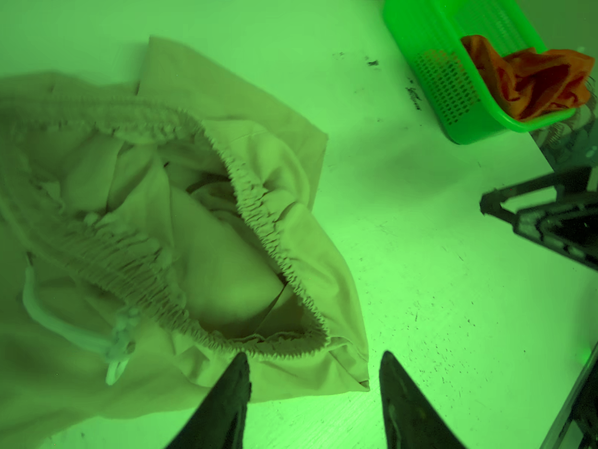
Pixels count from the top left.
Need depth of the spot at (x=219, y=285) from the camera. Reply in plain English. About 8.7 inches from the camera.
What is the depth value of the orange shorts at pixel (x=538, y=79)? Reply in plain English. Around 13.5 inches.
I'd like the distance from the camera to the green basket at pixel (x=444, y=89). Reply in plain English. Close to 15.8 inches.
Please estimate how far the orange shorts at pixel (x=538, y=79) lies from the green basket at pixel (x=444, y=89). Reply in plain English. roughly 4.8 inches
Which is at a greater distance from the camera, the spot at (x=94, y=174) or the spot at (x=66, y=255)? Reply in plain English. The spot at (x=94, y=174), I'd say.
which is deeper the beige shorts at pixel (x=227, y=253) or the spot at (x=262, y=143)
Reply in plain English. Probably the spot at (x=262, y=143).
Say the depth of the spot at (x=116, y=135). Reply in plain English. Maybe 8.1 inches.
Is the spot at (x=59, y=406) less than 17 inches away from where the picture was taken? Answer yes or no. yes
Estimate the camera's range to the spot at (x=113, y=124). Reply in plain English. Looks like 7.8 inches.
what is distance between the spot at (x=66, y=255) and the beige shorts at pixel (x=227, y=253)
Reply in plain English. roughly 4.0 inches
